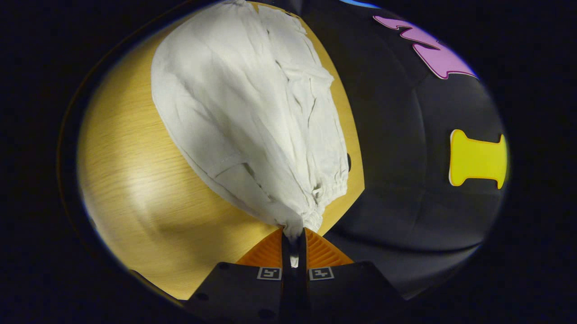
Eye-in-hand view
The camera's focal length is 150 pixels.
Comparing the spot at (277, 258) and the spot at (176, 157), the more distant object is the spot at (176, 157).
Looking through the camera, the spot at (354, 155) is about 44cm away.
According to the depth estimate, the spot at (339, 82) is 41cm from the camera.
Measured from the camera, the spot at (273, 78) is 17cm away.
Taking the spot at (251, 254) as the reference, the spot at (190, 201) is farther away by 4cm.
